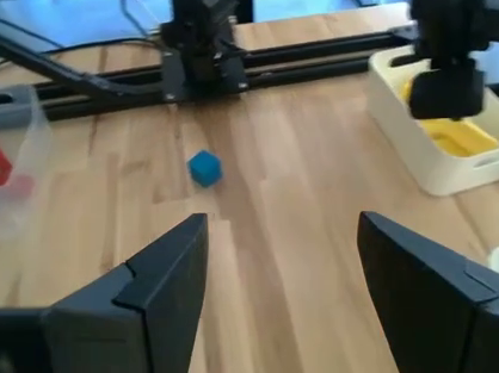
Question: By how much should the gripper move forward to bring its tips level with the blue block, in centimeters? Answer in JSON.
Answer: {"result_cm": 34.6}

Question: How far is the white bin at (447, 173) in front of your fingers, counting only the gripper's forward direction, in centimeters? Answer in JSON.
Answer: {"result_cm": 30.1}

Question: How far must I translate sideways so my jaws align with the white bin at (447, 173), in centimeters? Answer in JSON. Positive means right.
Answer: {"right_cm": 20.6}

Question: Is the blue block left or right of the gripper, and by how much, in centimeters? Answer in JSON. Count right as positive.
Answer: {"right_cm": -6.9}

